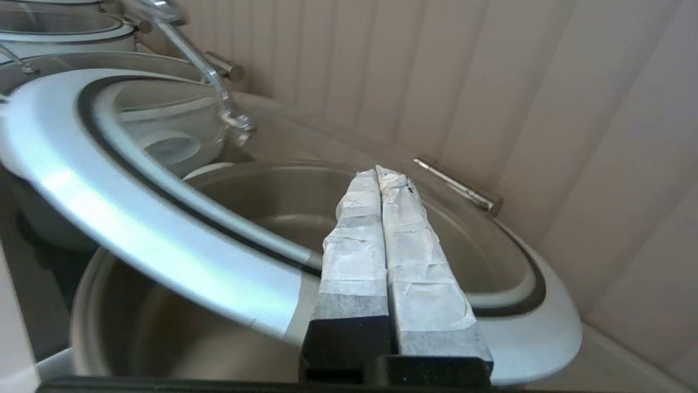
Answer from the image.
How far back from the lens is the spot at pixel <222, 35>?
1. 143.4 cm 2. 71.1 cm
2
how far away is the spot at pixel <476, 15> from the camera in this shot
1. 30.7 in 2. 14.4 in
2
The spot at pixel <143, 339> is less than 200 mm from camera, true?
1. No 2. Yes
1
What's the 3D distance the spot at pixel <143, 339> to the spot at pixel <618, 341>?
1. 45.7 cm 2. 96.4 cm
1
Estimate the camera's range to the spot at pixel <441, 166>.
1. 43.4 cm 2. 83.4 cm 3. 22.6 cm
1
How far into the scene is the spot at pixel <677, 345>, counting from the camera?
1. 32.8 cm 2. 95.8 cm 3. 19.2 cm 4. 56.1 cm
1
